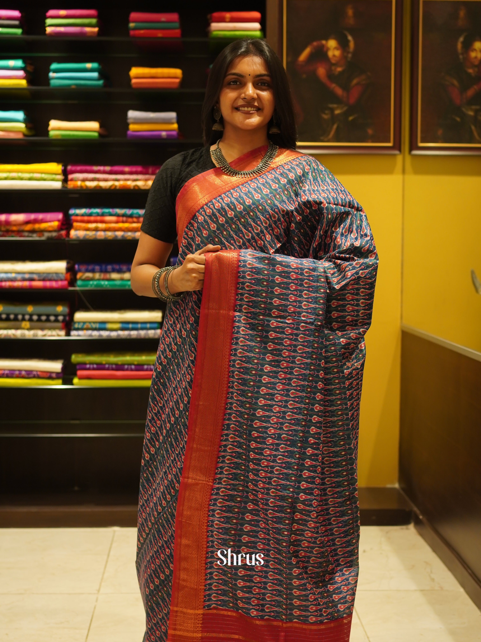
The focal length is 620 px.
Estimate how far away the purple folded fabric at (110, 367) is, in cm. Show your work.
Edge pixels: (76, 366), (153, 367)
True span ≈ 34.8 cm
Span in the image = √((153 − 76)² + (367 − 366)²) = 77 px
Depth = focal length × true span / span in the image = 620 × 34.8 / 77 = 280.2 cm
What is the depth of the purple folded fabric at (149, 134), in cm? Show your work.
Edge pixels: (126, 134), (178, 134)
True span ≈ 22.3 cm
Span in the image = 178 − 126 = 52 px
Depth = focal length × true span / span in the image = 620 × 22.3 / 52 = 265.9 cm
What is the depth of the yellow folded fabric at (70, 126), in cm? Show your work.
Edge pixels: (48, 124), (99, 125)
True span ≈ 22.1 cm
Span in the image = √((99 − 48)² + (125 − 124)²) = 51 px
Depth = focal length × true span / span in the image = 620 × 22.1 / 51 = 268.7 cm
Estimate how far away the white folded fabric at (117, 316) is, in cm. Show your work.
Edge pixels: (73, 315), (162, 315)
True span ≈ 39.4 cm
Span in the image = 162 − 73 = 89 px
Depth = focal length × true span / span in the image = 620 × 39.4 / 89 = 274.5 cm
